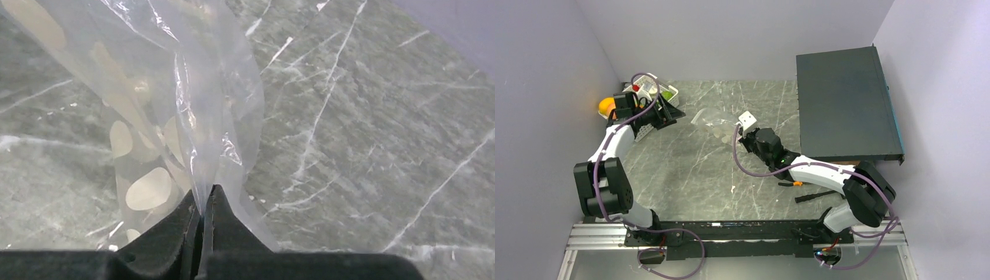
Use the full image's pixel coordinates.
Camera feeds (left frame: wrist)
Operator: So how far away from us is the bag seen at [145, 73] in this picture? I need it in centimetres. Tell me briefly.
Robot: The depth of the bag seen at [145, 73] is 34.0 centimetres.
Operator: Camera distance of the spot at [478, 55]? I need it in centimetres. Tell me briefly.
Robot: The distance from the camera to the spot at [478, 55] is 48.3 centimetres.
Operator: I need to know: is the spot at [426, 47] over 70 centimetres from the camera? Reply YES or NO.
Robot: NO
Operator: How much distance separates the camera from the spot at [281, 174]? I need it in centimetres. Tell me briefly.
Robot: From where the picture was taken, the spot at [281, 174] is about 33.8 centimetres away.
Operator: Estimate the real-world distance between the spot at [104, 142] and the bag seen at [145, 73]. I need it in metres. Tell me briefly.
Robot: The Euclidean distance from the spot at [104, 142] to the bag seen at [145, 73] measures 0.081 metres.
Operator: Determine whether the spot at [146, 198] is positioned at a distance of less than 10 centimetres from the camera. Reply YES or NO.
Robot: NO
